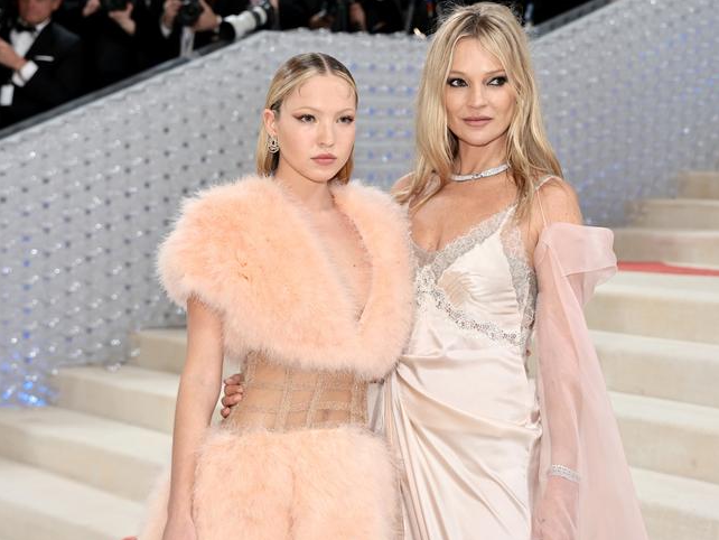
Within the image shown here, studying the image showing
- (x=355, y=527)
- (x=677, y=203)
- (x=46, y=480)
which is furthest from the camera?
(x=677, y=203)

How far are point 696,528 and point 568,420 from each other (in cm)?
119

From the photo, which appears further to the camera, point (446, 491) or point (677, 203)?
point (677, 203)

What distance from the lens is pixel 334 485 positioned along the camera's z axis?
7.96ft

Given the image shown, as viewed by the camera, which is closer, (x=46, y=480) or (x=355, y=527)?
(x=355, y=527)

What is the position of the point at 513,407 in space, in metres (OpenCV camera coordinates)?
(0.34, 0.30, 2.66)

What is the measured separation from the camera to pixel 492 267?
2.67 metres

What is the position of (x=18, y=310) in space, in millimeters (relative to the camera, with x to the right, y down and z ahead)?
(-1684, 202, 5969)

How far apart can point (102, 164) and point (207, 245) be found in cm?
381

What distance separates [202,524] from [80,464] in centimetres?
323

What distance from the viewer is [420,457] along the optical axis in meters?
2.67

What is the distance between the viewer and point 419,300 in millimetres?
2740

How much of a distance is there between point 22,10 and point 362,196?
4.60m

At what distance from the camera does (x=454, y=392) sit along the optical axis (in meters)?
2.67

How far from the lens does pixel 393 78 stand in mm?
6496

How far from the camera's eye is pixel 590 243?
2.59 m

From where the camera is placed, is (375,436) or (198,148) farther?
(198,148)

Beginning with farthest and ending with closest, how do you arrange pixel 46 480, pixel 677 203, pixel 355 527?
1. pixel 677 203
2. pixel 46 480
3. pixel 355 527

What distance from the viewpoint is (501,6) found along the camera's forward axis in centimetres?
281

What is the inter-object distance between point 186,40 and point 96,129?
1.19 m

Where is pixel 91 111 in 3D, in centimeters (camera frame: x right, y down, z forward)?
(-135, -80, 611)

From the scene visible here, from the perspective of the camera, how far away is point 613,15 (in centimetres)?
670

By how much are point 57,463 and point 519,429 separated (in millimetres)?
3473
